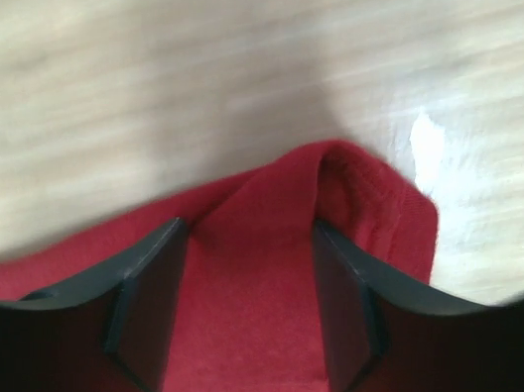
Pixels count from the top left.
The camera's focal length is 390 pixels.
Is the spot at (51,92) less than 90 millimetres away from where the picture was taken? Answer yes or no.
No

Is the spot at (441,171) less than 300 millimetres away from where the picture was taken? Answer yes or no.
Yes

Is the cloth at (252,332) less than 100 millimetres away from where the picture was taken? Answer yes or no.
No

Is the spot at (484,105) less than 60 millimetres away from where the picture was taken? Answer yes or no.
No

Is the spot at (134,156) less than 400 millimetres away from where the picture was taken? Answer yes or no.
Yes

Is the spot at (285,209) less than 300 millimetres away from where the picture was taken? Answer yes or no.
Yes

